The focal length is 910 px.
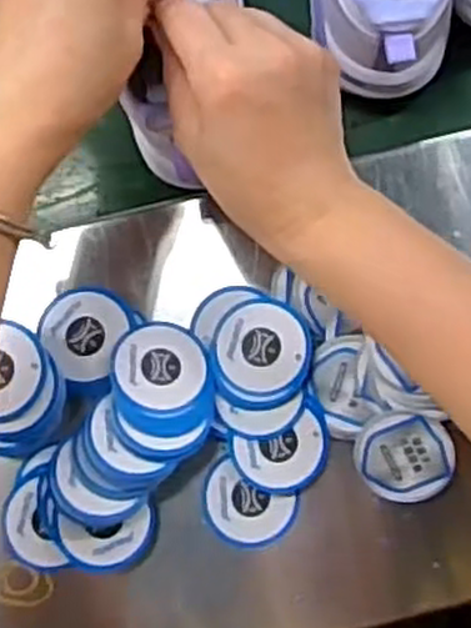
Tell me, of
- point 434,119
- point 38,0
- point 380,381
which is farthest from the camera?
point 434,119

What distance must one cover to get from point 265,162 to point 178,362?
4.98 inches

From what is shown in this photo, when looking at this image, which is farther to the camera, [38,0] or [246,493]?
[246,493]

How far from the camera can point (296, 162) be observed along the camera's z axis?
0.377 m

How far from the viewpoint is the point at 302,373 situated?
454mm

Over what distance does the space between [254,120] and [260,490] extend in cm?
19.3

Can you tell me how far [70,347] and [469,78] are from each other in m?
0.270

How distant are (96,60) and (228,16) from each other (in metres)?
0.063

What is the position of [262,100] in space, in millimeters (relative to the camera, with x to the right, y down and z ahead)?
(11, -86, 361)

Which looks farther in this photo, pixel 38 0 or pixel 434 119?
pixel 434 119

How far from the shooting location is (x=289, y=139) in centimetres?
37.2

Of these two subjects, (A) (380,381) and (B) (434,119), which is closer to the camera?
(A) (380,381)

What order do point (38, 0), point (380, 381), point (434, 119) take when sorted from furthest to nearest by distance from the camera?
1. point (434, 119)
2. point (380, 381)
3. point (38, 0)

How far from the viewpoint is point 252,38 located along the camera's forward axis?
37.4 centimetres

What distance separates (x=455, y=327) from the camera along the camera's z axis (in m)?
0.367

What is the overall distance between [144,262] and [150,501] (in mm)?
183

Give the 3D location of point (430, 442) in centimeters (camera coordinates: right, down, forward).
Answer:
(9.6, 6.3, 44.4)

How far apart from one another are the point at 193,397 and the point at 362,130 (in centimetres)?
18.4

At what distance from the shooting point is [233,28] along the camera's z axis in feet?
1.248

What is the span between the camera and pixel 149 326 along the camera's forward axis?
18.10 inches

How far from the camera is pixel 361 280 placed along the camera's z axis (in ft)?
1.242

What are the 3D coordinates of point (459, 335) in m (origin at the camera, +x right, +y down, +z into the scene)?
(0.092, 0.009, 0.367)

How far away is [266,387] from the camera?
455mm
